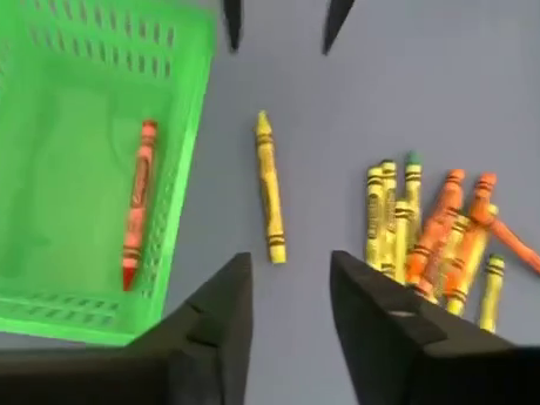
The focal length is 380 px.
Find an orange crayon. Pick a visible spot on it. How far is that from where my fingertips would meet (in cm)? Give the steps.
Where the fingertips would meet: pixel (289, 274), depth ≈ 10.9 cm
Orange crayon: pixel (139, 202), depth ≈ 19.9 cm
Ahead = object depth - fingertip depth = 19.9 - 10.9 = 9.0 cm
Right of the fingertips ≈ -7.0 cm
Down from the fingertips ≈ -2.2 cm
Total distance = sqrt(ahead^2 + right^2 + down^2) = sqrt(9.0^2 + (-7.0)^2 + (-2.2)^2) = 11.6 cm
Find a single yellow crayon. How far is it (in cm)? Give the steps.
Position in the image: (269, 187)
Edges: (261, 110), (279, 263)
Size in the image = sqrt((279 - 261)^2 + (263 - 110)^2) = 154 px
Actual size ≈ 9.3 cm
Distance = focal length * actual size / size in the image = 380 * 9.3 / 154 = 22.9 cm
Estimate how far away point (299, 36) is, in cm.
25.6
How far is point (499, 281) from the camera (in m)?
0.246
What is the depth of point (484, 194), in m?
0.255
